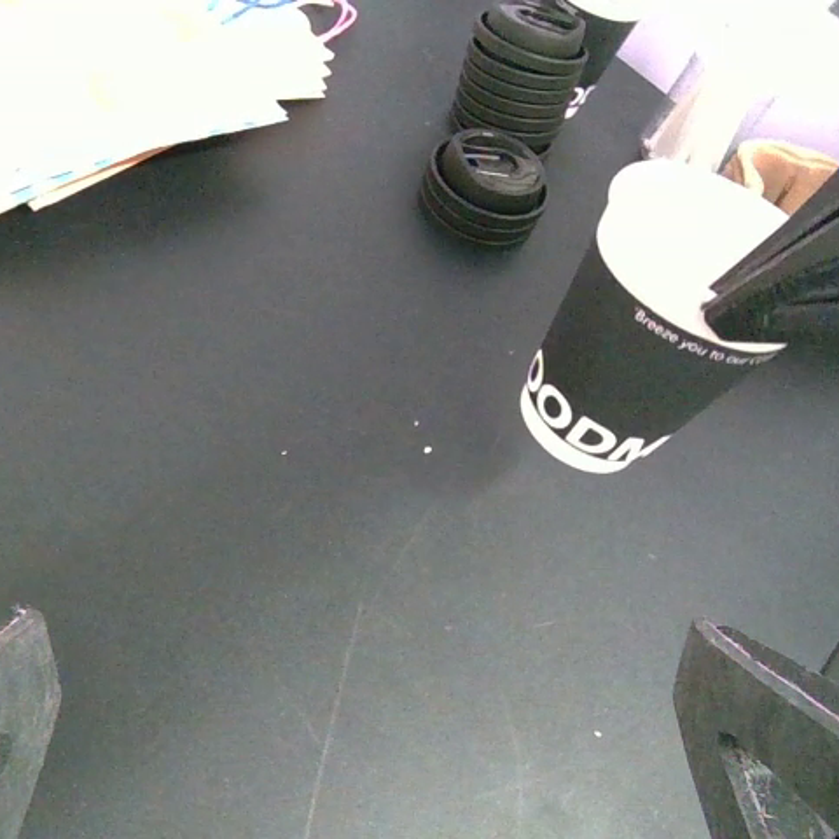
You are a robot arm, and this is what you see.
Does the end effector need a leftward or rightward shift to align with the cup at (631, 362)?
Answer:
right
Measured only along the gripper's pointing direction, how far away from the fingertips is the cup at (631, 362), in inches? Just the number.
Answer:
6.4
